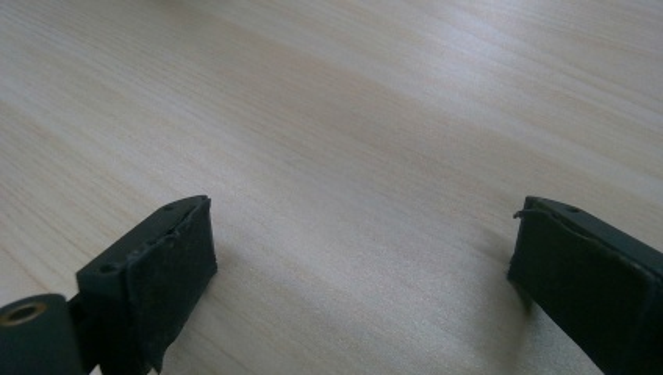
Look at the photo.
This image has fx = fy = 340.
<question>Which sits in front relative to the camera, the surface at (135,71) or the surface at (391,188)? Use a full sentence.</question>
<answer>Between the surface at (135,71) and the surface at (391,188), the one closer to the camera is the surface at (391,188).</answer>
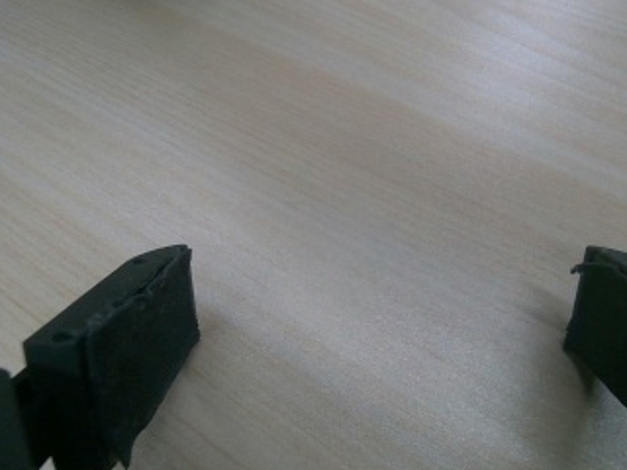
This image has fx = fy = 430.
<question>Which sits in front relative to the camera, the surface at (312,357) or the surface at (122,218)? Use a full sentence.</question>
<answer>Between the surface at (312,357) and the surface at (122,218), the one closer to the camera is the surface at (312,357).</answer>
